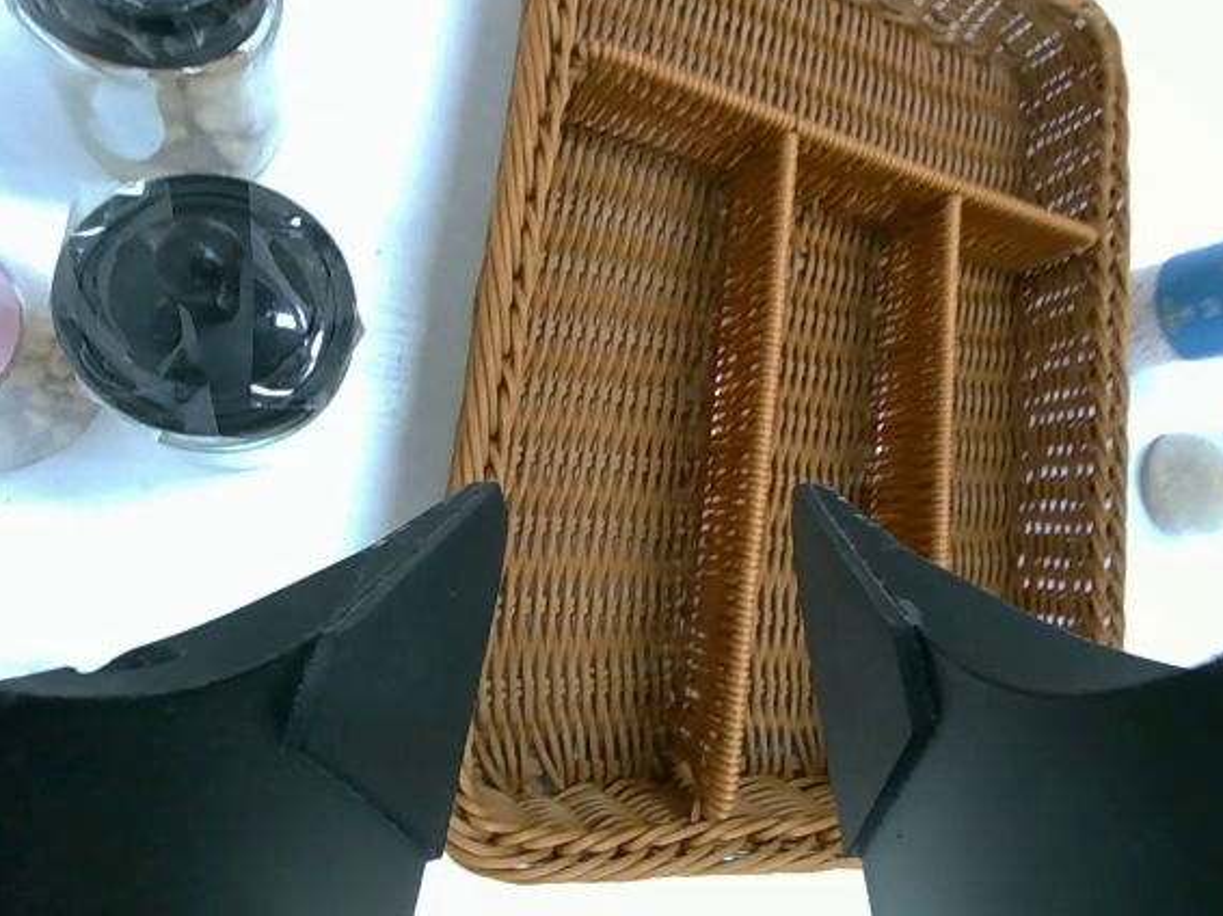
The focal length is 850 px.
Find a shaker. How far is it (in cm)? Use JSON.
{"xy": [202, 294], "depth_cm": 18.3}
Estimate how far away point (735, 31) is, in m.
0.38
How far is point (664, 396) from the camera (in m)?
0.35
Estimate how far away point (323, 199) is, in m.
0.31
